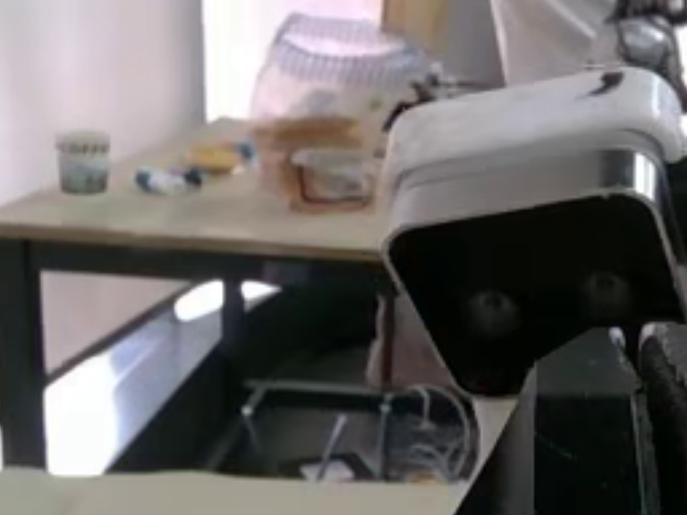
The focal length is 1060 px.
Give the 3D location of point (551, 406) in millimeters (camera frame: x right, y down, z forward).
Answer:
(15, 11, 74)

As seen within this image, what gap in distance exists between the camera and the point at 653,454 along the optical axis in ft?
0.230

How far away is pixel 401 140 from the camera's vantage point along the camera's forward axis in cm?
16.3

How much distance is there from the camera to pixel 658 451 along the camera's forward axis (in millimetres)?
71

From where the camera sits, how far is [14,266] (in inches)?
52.64

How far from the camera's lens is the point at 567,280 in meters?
0.153

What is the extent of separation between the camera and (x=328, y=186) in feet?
4.639

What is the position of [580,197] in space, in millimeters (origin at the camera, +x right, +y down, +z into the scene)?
(33, -8, 143)

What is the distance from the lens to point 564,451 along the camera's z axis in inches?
2.73

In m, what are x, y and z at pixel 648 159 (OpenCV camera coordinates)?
(0.043, -0.014, 0.145)

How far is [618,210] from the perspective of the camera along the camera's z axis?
143mm

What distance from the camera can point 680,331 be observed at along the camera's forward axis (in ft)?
0.288
